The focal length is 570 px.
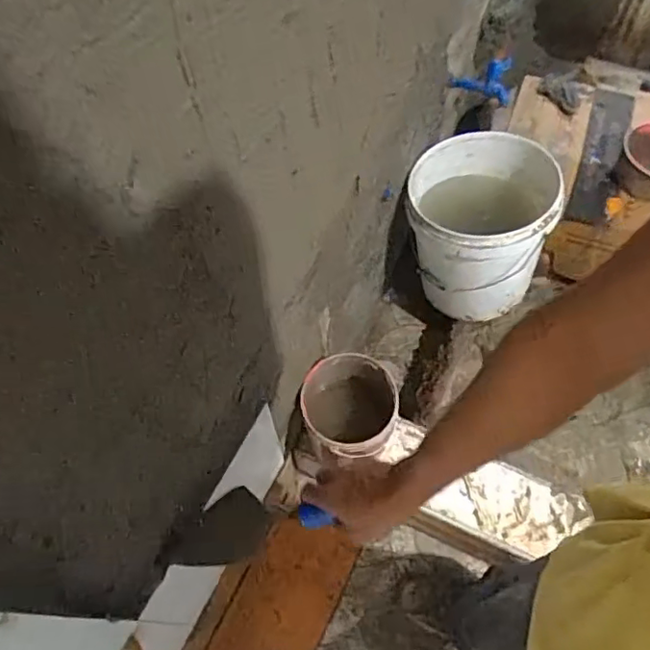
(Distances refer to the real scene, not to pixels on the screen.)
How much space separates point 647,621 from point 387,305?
46.30 inches

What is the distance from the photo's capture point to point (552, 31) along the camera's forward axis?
171.5 centimetres

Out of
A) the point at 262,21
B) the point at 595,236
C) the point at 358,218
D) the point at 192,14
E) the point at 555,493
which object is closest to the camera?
the point at 192,14

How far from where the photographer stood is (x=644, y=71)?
5.768 ft

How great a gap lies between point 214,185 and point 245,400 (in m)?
0.340

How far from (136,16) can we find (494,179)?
104.6 centimetres

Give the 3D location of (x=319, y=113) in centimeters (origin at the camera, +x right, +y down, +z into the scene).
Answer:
(-0.6, -24.1, 65.1)

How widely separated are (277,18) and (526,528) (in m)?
0.976

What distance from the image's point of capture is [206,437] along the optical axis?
2.297 ft

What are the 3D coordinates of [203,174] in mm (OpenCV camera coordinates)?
(-99, -123, 465)

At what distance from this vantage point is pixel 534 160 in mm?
1228

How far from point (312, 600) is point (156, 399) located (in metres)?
0.747

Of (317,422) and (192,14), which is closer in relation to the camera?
(192,14)

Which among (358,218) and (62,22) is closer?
(62,22)

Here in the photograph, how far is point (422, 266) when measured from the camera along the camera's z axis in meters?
1.278

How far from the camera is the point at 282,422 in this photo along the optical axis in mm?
1008

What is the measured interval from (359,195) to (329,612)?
846 mm

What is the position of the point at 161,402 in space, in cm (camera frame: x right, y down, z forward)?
(-18.5, 8.8, 64.6)

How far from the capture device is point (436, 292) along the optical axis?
4.213 feet

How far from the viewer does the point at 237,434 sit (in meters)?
0.743

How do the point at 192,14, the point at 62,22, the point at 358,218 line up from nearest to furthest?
the point at 62,22
the point at 192,14
the point at 358,218

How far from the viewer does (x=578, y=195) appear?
1.253 meters
